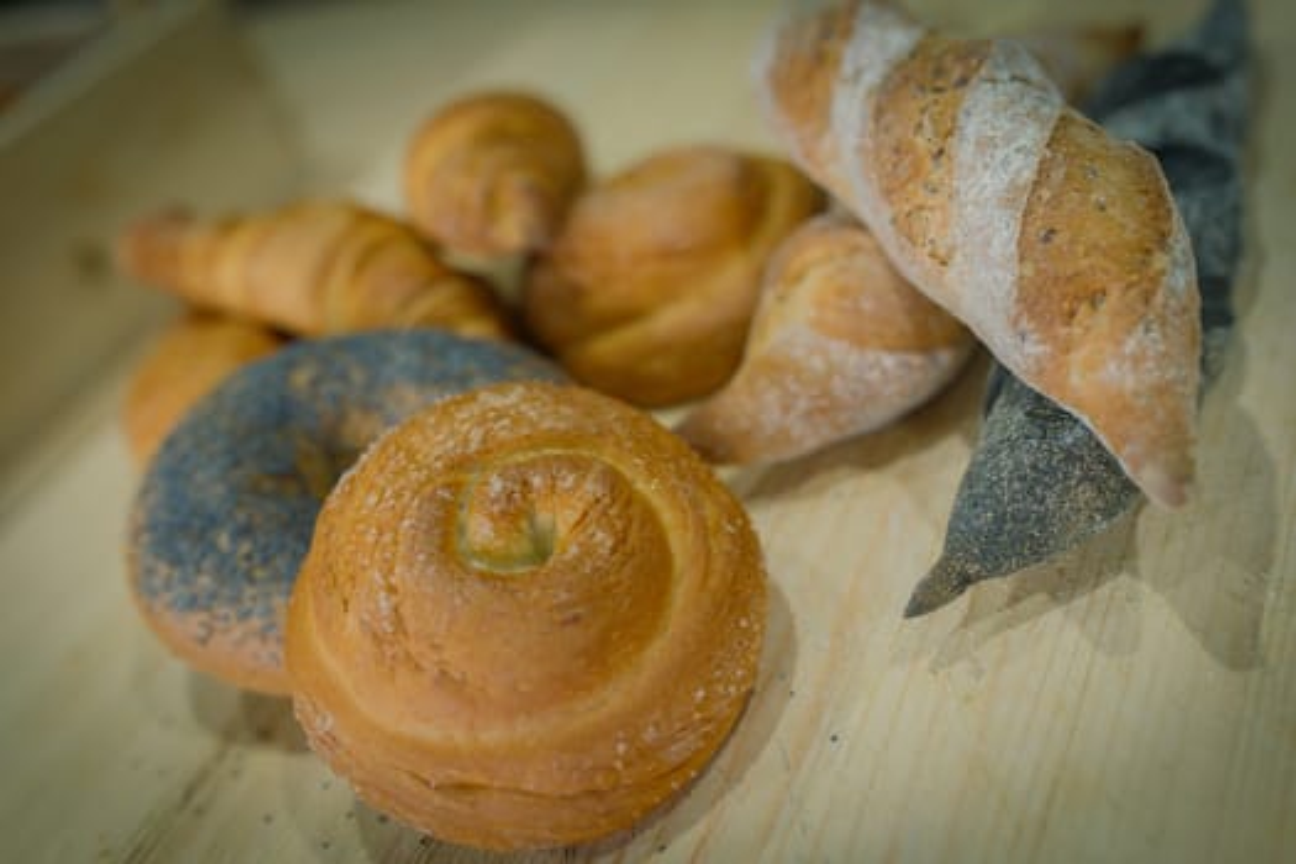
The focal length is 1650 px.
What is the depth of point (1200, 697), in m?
0.365
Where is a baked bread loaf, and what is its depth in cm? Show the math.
Location: (524, 620)
Opposite edges: (312, 744), (736, 502)
Apparent size = √((736 − 312)² + (744 − 502)²) = 488 px
Real size ≈ 10.5 cm
Distance from the camera = focal length × real size / apparent size = 1650 × 10.5 / 488 = 35.5 cm
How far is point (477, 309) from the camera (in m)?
0.497
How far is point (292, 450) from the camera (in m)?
0.432
